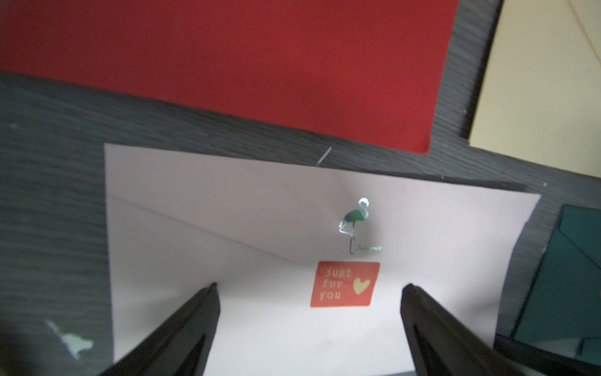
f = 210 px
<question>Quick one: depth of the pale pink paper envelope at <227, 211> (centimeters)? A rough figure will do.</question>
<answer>9 cm</answer>
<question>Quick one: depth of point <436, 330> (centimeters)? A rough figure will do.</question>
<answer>7 cm</answer>
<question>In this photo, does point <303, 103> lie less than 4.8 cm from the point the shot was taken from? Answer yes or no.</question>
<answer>no</answer>
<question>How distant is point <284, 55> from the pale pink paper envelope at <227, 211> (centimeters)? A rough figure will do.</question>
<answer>6 cm</answer>
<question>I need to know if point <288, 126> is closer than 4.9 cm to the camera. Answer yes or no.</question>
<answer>no</answer>
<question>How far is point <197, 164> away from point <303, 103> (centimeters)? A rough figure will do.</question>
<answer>5 cm</answer>
